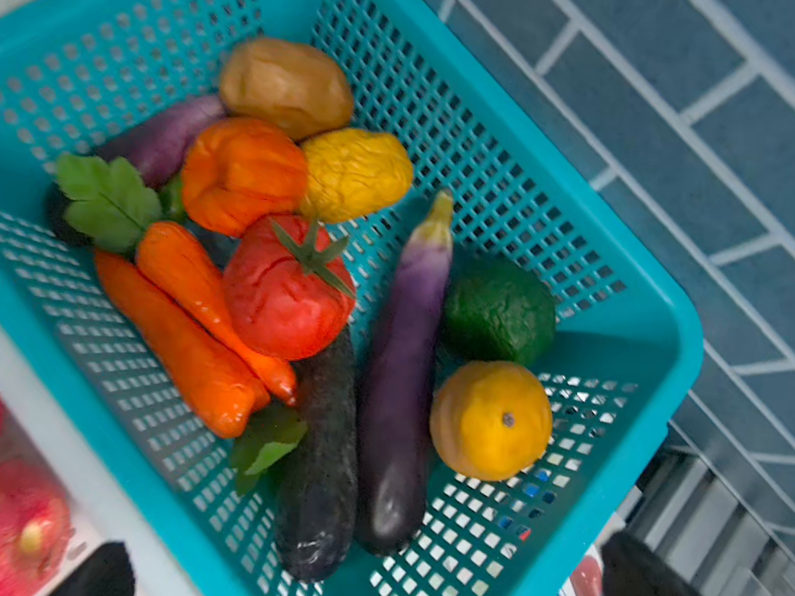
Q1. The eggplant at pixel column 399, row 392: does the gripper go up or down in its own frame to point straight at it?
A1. Down

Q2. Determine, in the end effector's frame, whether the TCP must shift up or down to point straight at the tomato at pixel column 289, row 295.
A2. Down

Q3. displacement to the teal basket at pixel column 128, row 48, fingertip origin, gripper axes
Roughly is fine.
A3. Left 128 mm, up 60 mm, forward 255 mm

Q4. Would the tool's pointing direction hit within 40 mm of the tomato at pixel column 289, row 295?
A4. No

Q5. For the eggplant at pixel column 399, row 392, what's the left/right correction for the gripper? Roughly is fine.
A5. Right 26 mm

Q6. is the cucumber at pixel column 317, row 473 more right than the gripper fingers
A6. No

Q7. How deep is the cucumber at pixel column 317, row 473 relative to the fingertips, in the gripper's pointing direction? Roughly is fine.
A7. 127 mm

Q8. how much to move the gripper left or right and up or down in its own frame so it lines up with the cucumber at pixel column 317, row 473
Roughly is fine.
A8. Left 18 mm, down 116 mm

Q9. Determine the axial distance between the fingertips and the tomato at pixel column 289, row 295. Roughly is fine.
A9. 166 mm

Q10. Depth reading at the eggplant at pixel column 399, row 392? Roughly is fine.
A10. 298 mm

